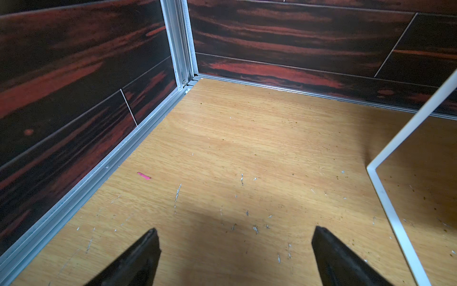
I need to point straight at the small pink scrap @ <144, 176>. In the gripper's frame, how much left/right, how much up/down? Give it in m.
You'd move 0.13 metres left and 0.05 metres down.

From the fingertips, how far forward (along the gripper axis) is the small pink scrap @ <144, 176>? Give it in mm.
About 121 millimetres.

